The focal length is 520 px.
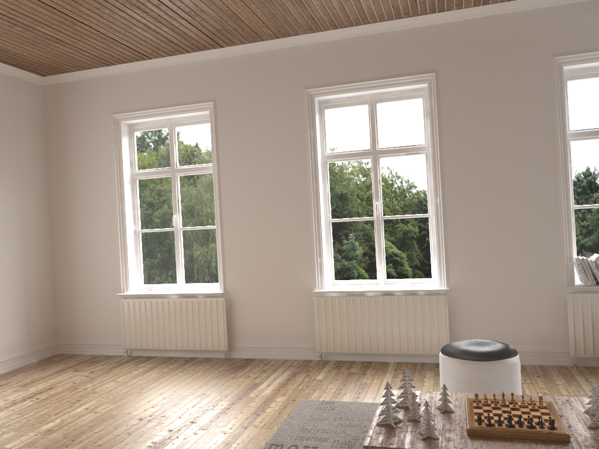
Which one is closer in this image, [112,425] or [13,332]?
[112,425]

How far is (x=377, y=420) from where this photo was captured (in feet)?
8.58

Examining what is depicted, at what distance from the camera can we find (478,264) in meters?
4.55

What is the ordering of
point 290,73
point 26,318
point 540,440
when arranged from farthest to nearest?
point 26,318 → point 290,73 → point 540,440

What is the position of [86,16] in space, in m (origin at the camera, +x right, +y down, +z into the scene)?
(-1.73, -1.69, 4.21)

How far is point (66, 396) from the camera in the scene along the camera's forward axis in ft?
13.9

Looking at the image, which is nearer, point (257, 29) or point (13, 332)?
point (257, 29)

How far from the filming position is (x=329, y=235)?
201 inches

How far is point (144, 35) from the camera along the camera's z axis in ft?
15.5

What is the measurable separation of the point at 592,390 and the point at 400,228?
2.56 metres

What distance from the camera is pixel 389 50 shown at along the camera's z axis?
4.74 m

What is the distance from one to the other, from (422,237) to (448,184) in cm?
57

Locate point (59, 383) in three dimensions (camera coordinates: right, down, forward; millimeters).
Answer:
(-2143, 1423, 4630)

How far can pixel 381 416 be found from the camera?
2658 millimetres

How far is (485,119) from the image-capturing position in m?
4.52

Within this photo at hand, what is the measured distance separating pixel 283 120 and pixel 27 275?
3161mm

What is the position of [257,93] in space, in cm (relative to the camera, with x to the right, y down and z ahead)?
(-41, -129, 511)

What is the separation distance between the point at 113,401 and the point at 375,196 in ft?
9.46

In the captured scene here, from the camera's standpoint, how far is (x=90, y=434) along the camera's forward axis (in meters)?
3.42

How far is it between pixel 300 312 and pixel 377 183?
145 centimetres

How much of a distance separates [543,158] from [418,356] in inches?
80.3

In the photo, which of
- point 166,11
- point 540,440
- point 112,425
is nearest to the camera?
point 540,440

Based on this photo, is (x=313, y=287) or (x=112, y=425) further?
(x=313, y=287)
